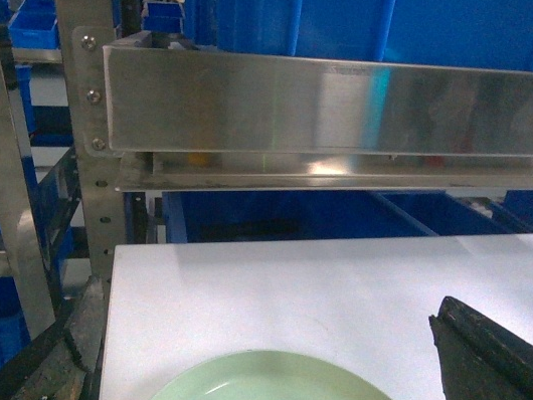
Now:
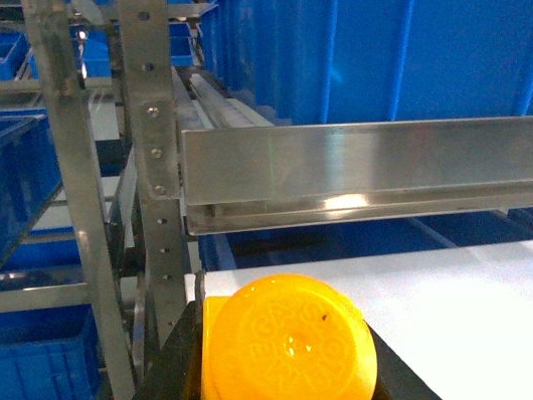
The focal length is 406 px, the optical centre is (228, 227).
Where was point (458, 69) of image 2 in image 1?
[466, 0]
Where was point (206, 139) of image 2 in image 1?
[135, 60]
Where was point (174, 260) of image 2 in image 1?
[115, 233]
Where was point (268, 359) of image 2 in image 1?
out of view
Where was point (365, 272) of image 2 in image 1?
[335, 257]
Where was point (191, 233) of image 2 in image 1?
[117, 190]
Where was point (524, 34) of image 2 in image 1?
out of view
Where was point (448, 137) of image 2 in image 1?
[446, 89]
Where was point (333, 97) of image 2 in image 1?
[305, 22]
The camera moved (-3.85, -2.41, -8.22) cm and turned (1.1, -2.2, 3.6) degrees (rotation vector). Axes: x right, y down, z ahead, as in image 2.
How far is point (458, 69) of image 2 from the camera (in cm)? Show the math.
Match in image 1: (466, 0)
Lens distortion: small
With the camera's turn undone = (466, 0) rotated by (-1.1, 2.2, -3.6) degrees = (470, -10)
Shift in y = -10 - 69 = -79 px
Pixels from centre = -10 - 227 = -237 px
Depth = (focal length * move down - pixels from centre * move ahead) / shift = (406 * (-2.41) - (-237) * (-8.22)) / (-79) = (-978.46 - 1948.14) / (-79) = -2926.6 / (-79) = 37.0 cm
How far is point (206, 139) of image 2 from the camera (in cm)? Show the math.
Match in image 1: (135, 60)
Lens distortion: small
With the camera's turn undone = (135, 60) rotated by (-1.1, 2.2, -3.6) degrees = (142, 76)
Shift in x = 142 - 206 = -64 px
Pixels from centre = 142 - 228 = -86 px
Depth = (focal length * move right - pixels from centre * move ahead) / shift = (406 * (-3.85) - (-86) * (-8.22)) / (-64) = (-1563.1 - 706.92) / (-64) = -2270.02 / (-64) = 35.5 cm
